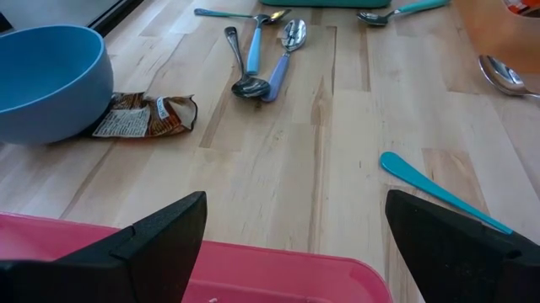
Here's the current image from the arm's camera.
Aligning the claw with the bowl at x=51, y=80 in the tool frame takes 0.275 meters left and 0.028 meters up.
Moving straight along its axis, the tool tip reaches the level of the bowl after 0.236 meters.
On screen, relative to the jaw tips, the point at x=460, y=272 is lower.
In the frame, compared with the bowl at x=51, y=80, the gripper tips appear lower.
